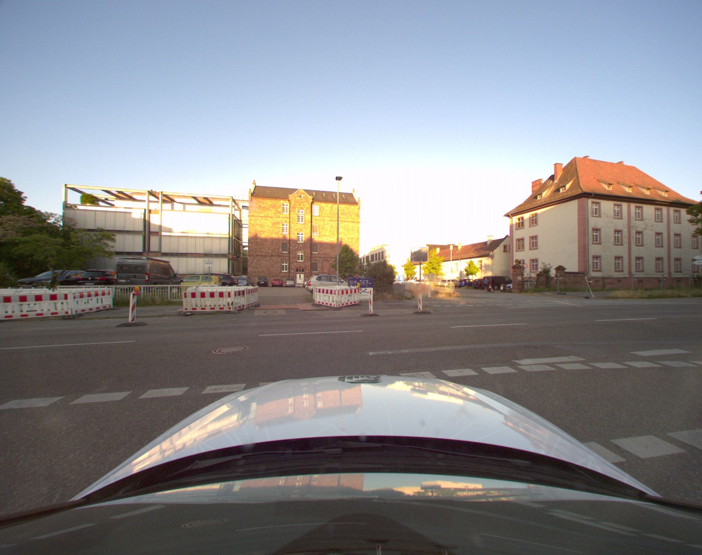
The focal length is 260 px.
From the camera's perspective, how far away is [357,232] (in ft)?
183

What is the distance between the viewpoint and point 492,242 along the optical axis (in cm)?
4899

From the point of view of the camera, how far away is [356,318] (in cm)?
1039

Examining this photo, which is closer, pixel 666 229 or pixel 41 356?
pixel 41 356

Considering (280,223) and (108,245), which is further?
(280,223)

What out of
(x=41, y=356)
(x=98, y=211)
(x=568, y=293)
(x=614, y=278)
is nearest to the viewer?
(x=41, y=356)

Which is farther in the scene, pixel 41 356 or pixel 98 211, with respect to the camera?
pixel 98 211

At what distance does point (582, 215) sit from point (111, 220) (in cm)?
7105

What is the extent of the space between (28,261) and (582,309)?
58.4 m

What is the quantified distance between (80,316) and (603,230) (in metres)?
47.4

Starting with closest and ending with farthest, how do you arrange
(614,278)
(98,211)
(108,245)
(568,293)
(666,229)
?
(108,245) < (568,293) < (614,278) < (666,229) < (98,211)

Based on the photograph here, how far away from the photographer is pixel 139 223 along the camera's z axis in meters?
46.4

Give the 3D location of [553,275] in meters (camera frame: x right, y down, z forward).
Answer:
(22.60, -0.08, 30.09)

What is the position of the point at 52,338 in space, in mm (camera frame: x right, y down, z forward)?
(-7756, 1585, 6709)

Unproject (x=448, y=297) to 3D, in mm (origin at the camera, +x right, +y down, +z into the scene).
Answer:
(7131, 1641, 20346)

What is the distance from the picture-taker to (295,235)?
5240 centimetres

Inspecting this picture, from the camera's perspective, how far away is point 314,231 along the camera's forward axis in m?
54.0

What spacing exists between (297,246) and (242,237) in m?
12.6

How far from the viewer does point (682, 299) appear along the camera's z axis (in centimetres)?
1850

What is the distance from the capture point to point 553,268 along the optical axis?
115 feet

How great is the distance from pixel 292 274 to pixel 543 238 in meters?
41.9

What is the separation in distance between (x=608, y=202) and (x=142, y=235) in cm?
7061

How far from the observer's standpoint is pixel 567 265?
33.4 m
